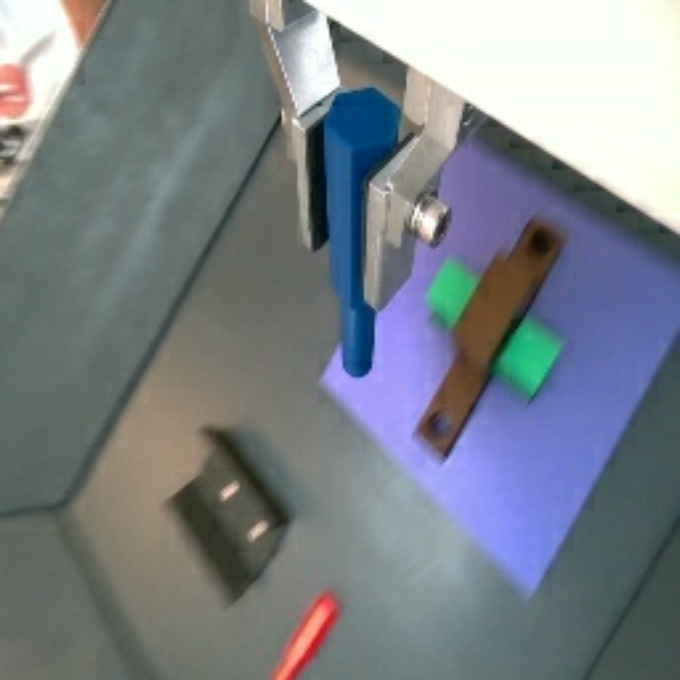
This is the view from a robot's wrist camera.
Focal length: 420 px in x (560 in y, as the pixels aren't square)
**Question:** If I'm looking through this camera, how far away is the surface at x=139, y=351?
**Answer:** 556 mm

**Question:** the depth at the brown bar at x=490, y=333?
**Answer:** 297 mm

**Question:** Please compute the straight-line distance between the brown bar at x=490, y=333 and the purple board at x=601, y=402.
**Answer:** 120 mm

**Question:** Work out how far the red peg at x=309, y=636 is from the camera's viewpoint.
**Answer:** 416 mm

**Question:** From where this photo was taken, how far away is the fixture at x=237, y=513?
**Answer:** 478 mm

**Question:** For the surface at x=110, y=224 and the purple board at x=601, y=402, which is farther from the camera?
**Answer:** the surface at x=110, y=224

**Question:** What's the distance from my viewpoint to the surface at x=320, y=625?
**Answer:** 415 mm

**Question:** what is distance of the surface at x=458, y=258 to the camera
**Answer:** 393 mm

